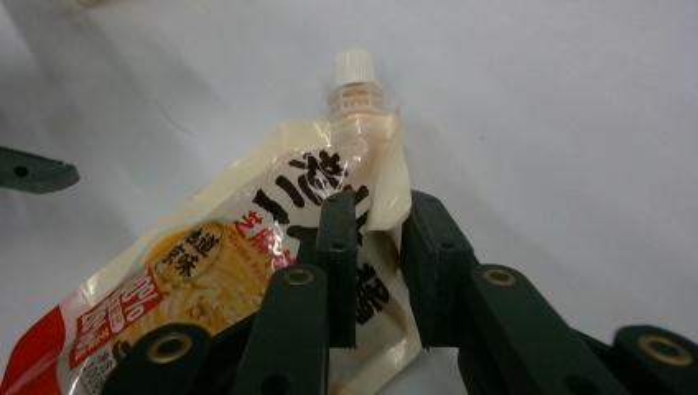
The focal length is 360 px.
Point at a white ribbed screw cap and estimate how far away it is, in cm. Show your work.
Position in the image: (353, 68)
Edge pixels: (333, 69), (373, 67)
Span in pixels = sqrt((373 - 333)**2 + (69 - 67)**2) = 40 px
True span ~ 1.6 cm
Depth = focal length * true span / span in pixels = 360 * 1.6 / 40 = 14.4 cm
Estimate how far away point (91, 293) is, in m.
0.12
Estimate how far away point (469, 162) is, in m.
0.13
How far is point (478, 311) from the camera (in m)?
0.06
